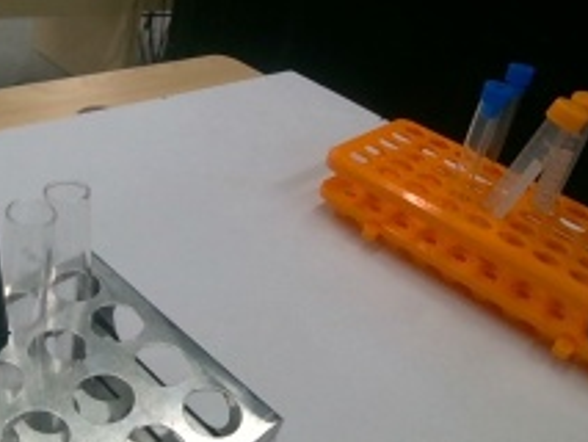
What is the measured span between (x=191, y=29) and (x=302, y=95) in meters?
0.95

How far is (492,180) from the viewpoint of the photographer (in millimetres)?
457

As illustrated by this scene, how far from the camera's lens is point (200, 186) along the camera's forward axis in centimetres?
43.0

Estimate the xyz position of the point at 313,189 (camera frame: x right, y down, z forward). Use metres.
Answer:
(0.014, -0.025, 0.473)

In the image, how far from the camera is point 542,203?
0.43m

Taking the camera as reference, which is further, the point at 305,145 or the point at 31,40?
the point at 31,40

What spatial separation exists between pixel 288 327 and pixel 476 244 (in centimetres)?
13.2

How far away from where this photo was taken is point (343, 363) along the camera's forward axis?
32.3 centimetres

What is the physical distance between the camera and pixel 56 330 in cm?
18.9

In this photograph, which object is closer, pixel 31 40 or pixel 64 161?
pixel 64 161

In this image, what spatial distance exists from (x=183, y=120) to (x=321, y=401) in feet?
0.98

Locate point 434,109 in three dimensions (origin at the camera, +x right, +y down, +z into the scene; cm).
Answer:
(27.6, -22.3, 122.4)

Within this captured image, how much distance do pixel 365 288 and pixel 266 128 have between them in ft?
0.69

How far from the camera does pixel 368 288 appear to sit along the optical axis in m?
0.39

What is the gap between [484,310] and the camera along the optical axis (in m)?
0.40

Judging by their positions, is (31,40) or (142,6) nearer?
(142,6)

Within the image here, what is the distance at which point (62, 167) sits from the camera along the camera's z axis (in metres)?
0.40
